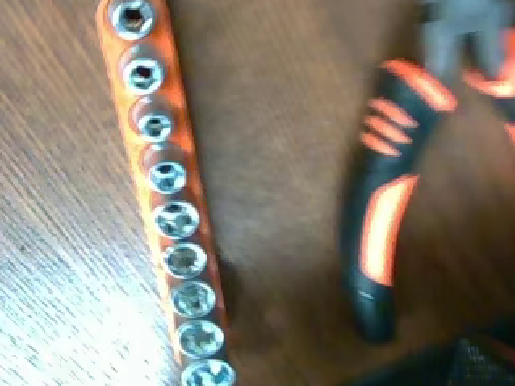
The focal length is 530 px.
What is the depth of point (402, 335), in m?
0.191
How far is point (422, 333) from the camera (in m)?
0.192
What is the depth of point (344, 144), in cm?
15.5
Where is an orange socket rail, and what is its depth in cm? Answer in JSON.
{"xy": [133, 16], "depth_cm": 11.9}
